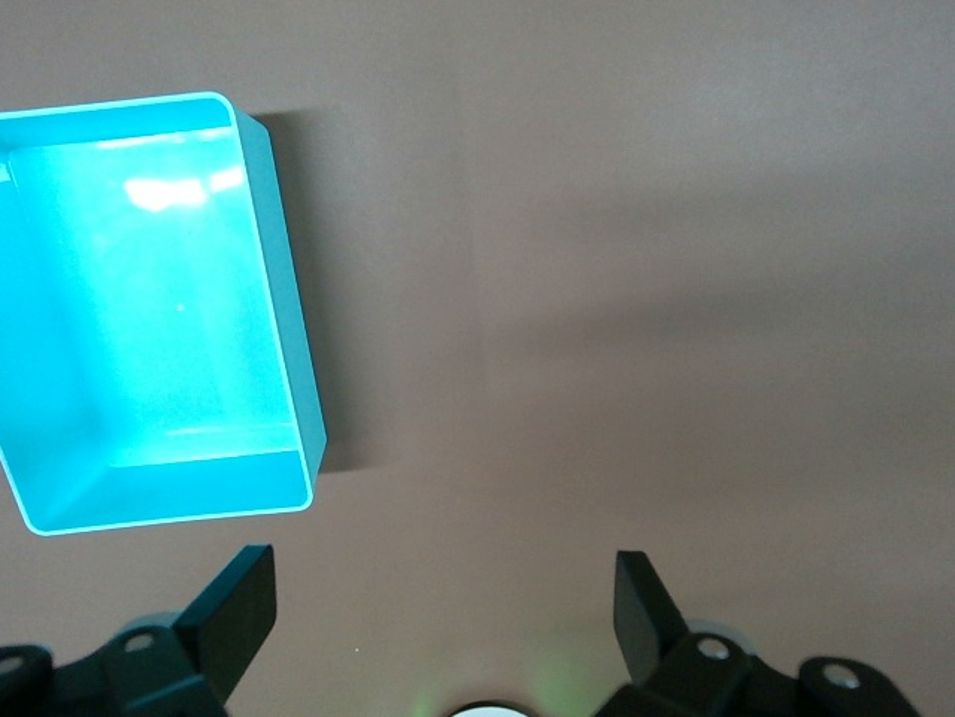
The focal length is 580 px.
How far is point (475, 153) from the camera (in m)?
0.495
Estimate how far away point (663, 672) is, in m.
0.100
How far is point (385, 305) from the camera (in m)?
0.532
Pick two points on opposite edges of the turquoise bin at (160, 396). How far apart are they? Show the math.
True size ≈ 32.9 cm
Edge pixels: (128, 101), (169, 522)
Size in pixels = √((169 - 128)² + (522 - 101)²) = 423 px
